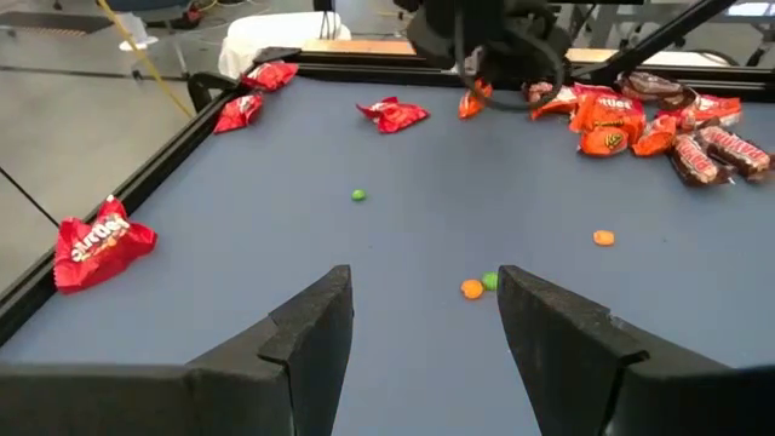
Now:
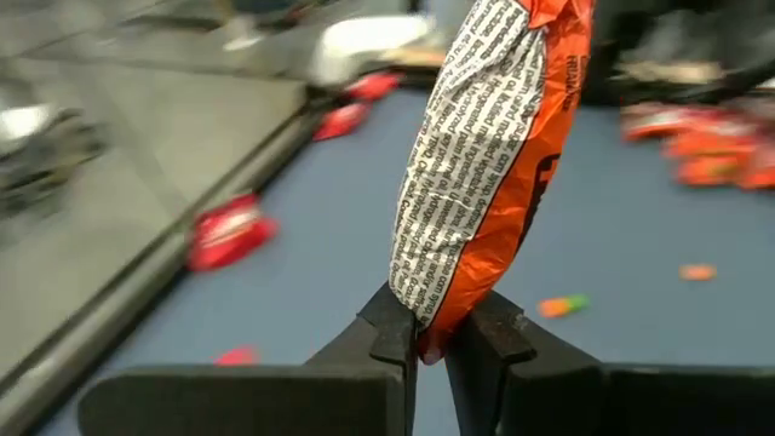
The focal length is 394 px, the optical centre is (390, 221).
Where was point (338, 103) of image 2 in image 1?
[236, 93]
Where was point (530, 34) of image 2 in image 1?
moved
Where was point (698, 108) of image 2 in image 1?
[594, 83]
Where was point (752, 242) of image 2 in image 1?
[647, 205]
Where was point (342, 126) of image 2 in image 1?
[242, 116]
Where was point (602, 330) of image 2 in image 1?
hidden
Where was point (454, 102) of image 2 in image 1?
moved
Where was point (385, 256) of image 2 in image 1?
[292, 253]
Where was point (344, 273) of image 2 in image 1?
[245, 276]
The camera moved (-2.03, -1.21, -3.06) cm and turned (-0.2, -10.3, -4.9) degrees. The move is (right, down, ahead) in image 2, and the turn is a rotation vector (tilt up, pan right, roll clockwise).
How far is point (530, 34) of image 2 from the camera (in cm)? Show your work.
In image 1: it moved, so can't triangulate
Depth ~ 6.7 cm
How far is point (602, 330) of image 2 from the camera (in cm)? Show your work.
In image 1: hidden, so can't triangulate
Depth ~ 30.8 cm
